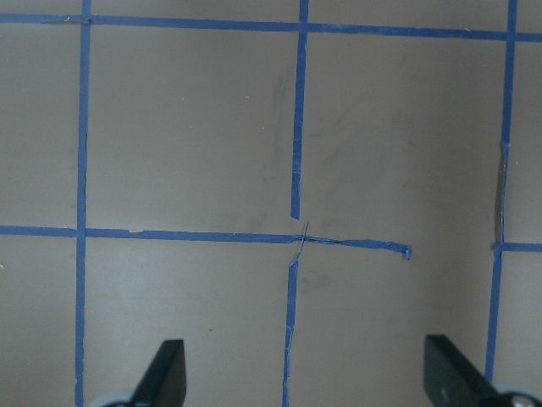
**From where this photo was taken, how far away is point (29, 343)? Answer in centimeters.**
about 45.6 centimeters

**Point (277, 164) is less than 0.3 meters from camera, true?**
no

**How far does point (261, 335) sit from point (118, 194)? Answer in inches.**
about 9.1 inches

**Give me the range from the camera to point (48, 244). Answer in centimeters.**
about 45.0 centimeters

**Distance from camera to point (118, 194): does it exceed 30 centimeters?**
yes

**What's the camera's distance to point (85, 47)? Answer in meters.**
about 0.437 meters

